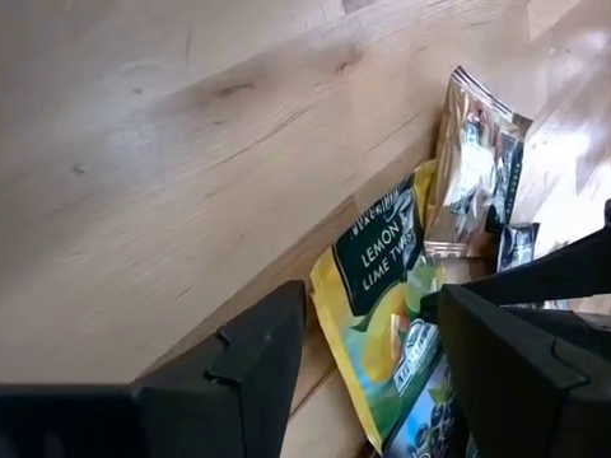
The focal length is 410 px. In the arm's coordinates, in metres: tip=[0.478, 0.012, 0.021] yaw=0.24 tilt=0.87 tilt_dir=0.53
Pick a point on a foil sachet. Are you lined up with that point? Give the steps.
Foil sachet: pixel (477, 153)
Going straight down, the gripper lands at: (353, 298)
Offset right in the image ≈ 0.058 m
Offset up in the image ≈ 0.042 m
Image right, in the arm's axes = (cos(yaw), sin(yaw)) = (cos(0.24), sin(0.24)) = (0.971, 0.238)
Image up, in the arm's axes = (-sin(yaw), cos(yaw)) = (-0.238, 0.971)
Move = offset right · image right + offset up · image up = 0.058 · (0.971, 0.238) + 0.042 · (-0.238, 0.971) = (0.046, 0.055) m
Goal = tip + move = (0.478, 0.012) + (0.046, 0.055) = (0.524, 0.067) m
Length of the move = √(0.046² + 0.055²) = 0.072 m
Lined up (within 0.02 m)? 0.072 ≥ 0.02, so no
